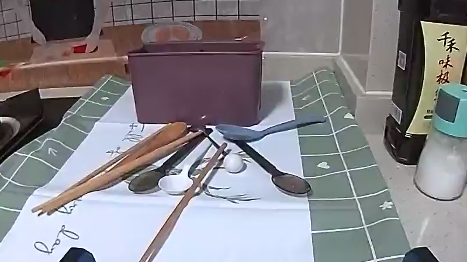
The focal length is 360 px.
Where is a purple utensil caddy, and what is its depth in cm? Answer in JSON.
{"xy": [190, 81], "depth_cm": 47.5}
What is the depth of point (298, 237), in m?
0.302
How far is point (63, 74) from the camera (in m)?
0.671
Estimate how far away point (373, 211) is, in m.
0.317
